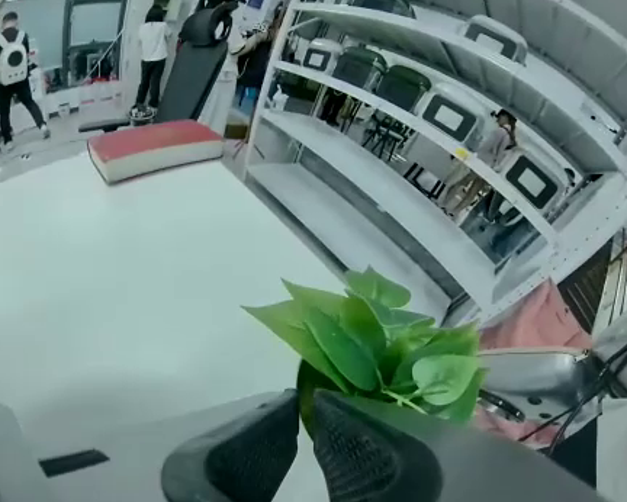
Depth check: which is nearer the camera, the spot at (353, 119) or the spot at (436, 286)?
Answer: the spot at (436, 286)
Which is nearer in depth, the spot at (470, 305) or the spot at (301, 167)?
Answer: the spot at (470, 305)
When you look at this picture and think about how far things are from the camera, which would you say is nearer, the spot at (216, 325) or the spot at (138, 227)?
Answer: the spot at (216, 325)
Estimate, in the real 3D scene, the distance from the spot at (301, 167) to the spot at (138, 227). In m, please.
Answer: around 2.09 m
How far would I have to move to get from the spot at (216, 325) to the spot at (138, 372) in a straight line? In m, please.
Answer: around 0.10 m
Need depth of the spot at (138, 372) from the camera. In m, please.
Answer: around 0.16 m
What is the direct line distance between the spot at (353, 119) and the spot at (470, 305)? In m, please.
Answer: around 4.44 m
